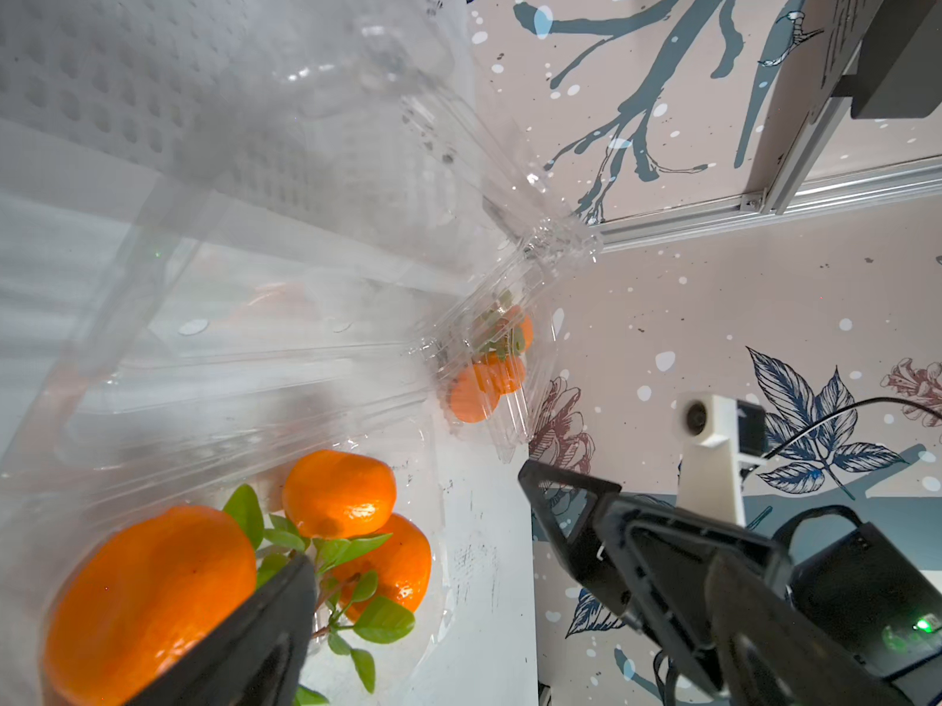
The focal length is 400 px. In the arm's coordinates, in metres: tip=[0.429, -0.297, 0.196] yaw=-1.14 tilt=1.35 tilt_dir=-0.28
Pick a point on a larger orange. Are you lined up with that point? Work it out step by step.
Larger orange: pixel (341, 489)
Where the gripper would land, going straight down: (149, 551)
Gap right in the image ≈ 0.082 m
Gap up in the image ≈ 0.022 m
Image right, in the arm's axes = (cos(yaw), sin(yaw)) = (cos(-1.14), sin(-1.14)) = (0.418, -0.909)
Image up, in the arm's axes = (-sin(yaw), cos(yaw)) = (0.909, 0.418)
Move = gap right × image right + gap up × image up = 0.082 × (0.418, -0.909) + 0.022 × (0.909, 0.418) = (0.054, -0.065) m
Target = tip + move = (0.429, -0.297) + (0.054, -0.065) = (0.483, -0.362) m
Distance to move = √(0.054² + (-0.065)²) = 0.085 m
Lined up (within 0.02 m)? 0.085 ≥ 0.02, so no
